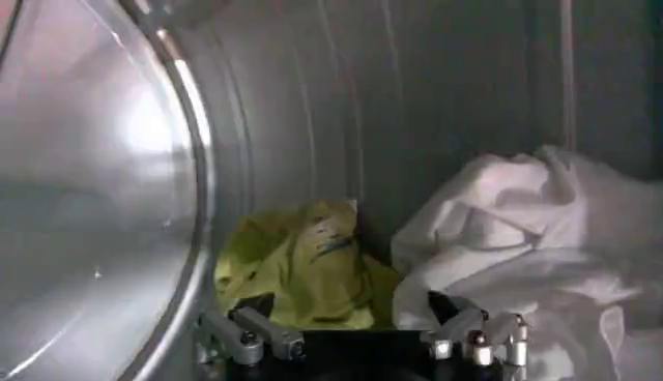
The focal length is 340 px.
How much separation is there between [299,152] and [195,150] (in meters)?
0.191

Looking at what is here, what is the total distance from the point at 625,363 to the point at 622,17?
0.680 ft

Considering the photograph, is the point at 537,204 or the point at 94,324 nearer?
the point at 537,204

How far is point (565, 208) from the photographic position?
218 mm

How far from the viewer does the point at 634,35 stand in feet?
0.701

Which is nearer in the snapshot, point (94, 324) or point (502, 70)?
point (502, 70)

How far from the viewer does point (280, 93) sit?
0.416 metres

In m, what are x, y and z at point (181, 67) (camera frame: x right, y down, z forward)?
(-0.209, -0.177, 0.473)

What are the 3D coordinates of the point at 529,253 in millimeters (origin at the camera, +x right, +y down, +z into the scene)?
(129, 38, 222)

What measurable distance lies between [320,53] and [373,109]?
0.088 meters

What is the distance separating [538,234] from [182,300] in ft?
1.510

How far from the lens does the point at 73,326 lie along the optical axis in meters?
0.426

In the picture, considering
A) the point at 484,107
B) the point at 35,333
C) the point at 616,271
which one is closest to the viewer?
the point at 616,271

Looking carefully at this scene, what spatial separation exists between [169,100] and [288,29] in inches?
8.61

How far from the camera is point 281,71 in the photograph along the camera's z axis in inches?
15.96

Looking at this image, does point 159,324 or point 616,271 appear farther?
point 159,324

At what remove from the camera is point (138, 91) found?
1.522ft

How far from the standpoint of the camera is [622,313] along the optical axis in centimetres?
18.6

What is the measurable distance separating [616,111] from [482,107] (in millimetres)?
87

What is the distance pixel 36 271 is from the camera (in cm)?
39.9

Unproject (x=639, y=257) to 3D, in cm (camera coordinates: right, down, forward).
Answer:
(18.0, 3.6, 19.9)

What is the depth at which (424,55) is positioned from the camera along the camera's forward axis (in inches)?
11.83

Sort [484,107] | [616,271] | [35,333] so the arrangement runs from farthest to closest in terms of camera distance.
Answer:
[35,333] > [484,107] > [616,271]
